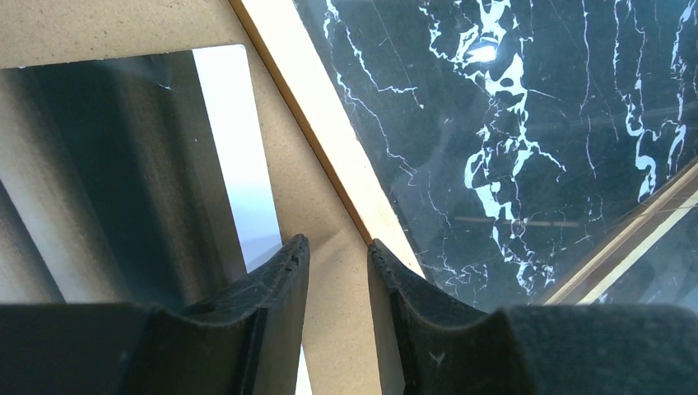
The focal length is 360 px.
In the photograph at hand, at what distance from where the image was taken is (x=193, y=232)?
5.30 inches

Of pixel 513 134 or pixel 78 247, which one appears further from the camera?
pixel 513 134

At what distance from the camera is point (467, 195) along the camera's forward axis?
203mm

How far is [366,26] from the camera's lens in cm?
14.5

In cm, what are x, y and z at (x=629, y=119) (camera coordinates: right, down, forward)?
(20.4, -5.8, 25.0)

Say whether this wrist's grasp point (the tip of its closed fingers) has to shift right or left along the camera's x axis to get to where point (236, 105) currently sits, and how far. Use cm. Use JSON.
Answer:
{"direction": "left", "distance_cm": 3.6}

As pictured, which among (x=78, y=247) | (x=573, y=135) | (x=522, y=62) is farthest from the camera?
(x=573, y=135)

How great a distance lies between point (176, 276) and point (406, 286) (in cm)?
9.3

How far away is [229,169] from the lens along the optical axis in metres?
0.13

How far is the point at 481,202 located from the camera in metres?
0.21

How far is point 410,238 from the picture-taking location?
194mm

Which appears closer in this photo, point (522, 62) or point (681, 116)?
point (522, 62)

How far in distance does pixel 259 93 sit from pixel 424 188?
0.10 meters

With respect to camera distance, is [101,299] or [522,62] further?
[522,62]

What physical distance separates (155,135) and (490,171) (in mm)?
171

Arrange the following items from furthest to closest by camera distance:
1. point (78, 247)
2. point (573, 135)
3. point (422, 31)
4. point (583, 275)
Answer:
1. point (583, 275)
2. point (573, 135)
3. point (422, 31)
4. point (78, 247)

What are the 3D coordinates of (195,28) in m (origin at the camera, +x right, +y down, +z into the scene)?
(-0.048, -0.057, 0.116)

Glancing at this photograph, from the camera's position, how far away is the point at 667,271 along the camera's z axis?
0.37 meters

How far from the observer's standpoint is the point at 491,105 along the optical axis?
0.19 metres

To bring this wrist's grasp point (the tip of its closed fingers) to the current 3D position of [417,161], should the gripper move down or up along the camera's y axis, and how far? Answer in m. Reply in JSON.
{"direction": "up", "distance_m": 0.037}

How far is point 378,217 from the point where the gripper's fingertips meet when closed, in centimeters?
3.0

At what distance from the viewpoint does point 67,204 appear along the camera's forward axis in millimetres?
114

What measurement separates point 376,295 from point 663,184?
1.084 feet

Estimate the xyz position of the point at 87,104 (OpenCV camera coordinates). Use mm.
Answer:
(-79, -30, 108)

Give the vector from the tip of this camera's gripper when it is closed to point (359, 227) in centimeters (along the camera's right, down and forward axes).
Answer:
(1.0, -0.5, 2.2)

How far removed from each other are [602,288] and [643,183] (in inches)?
3.72
